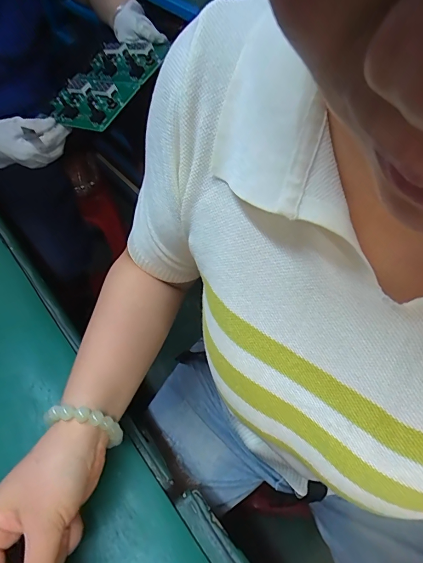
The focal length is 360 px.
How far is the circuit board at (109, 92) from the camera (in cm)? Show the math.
Opposite edges: (144, 41), (69, 127)
True size ~ 18.4 cm
Size in the image = sqrt((144 - 69)**2 + (127 - 41)**2) = 114 px
Distance from the camera = focal length * true size / size in the image = 360 * 18.4 / 114 = 58.1 cm
